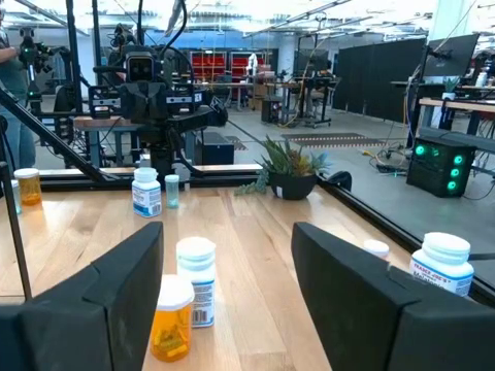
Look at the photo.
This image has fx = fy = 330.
Query: Which half of the photo could you skip when looking for the white bottle @ (440, 267), right or left?
Result: left
Query: Moving sideways, through which edge could the white bottle @ (440, 267) leave the frame only after the longer trip: right or left?
Result: left
